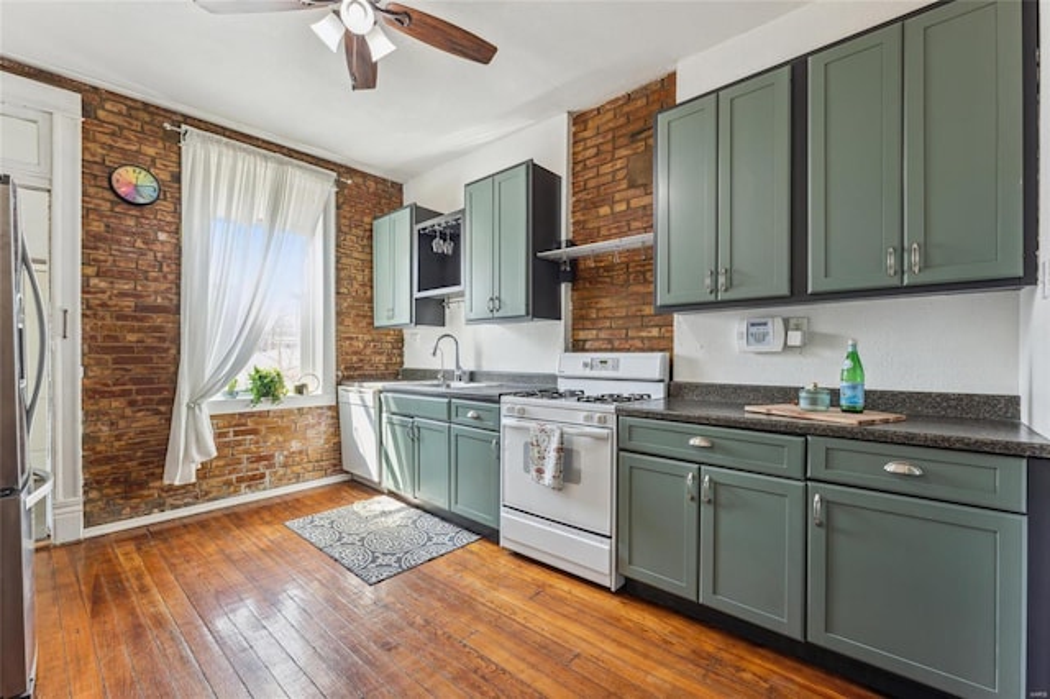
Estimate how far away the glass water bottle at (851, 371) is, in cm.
193.0
